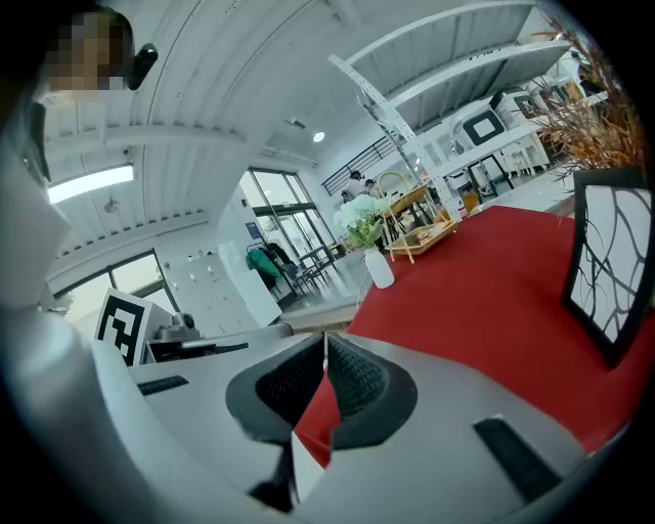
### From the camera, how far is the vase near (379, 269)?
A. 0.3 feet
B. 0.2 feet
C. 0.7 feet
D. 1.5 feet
D

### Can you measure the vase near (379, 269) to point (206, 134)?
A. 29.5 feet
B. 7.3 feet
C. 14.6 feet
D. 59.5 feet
B

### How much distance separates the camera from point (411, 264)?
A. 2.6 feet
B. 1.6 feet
B

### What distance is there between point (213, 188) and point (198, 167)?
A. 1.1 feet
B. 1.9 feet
B

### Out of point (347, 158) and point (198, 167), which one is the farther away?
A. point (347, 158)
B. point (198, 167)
A

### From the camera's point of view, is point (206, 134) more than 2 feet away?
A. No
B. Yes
B

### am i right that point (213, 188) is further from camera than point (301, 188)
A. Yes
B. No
B

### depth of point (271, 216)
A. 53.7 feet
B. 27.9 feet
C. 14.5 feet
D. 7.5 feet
C

